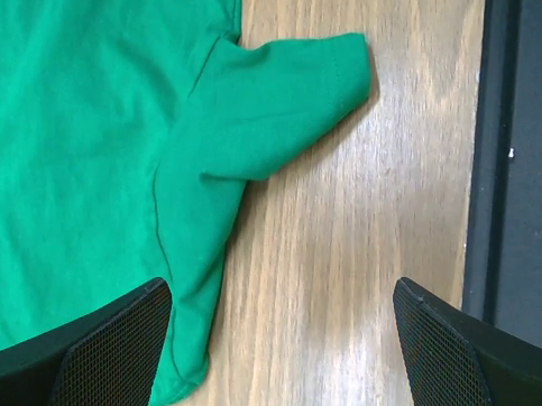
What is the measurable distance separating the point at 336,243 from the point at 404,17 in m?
0.116

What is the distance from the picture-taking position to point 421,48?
0.212 meters

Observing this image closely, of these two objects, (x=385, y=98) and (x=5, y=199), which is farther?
(x=5, y=199)

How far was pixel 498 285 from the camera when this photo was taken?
18.7cm

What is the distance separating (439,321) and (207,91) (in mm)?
187

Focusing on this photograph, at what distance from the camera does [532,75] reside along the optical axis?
0.191 metres

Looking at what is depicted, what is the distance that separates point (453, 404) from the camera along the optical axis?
9.0cm

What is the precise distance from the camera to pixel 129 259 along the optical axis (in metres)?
0.264

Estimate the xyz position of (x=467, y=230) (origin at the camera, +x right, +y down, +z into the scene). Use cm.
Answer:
(9.0, 1.3, 19.6)

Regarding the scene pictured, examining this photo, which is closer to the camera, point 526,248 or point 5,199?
point 526,248

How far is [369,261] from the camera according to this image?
0.212 meters

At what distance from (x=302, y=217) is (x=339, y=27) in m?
0.100

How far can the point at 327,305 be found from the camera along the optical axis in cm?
21.8

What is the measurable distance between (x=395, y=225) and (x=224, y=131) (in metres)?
0.097

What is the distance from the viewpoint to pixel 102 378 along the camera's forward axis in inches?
3.92

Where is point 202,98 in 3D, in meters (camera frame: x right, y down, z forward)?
(-0.037, -0.057, 0.248)

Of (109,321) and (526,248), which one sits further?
(526,248)

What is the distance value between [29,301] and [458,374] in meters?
0.280

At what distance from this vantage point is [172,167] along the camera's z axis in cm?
23.7

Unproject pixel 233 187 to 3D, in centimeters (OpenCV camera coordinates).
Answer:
(-1.8, -0.7, 22.0)

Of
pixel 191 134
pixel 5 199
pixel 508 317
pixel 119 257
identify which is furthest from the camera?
pixel 5 199

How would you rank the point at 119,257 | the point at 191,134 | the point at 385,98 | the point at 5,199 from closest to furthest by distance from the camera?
the point at 385,98, the point at 191,134, the point at 119,257, the point at 5,199

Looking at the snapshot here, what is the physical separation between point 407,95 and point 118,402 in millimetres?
179
